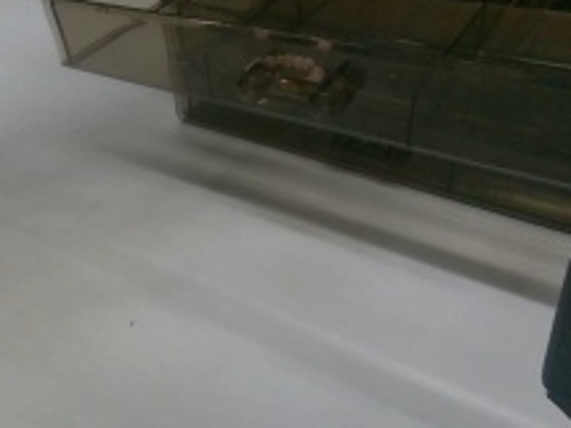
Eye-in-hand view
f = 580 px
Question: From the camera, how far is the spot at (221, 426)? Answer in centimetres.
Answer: 18.0 centimetres

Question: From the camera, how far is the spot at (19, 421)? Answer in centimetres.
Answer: 17.9 centimetres

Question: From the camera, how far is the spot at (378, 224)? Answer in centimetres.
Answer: 25.6 centimetres

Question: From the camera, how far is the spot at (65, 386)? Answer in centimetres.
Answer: 19.0 centimetres

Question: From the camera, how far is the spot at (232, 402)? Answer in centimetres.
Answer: 18.6 centimetres

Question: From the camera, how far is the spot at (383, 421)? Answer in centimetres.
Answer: 18.2 centimetres

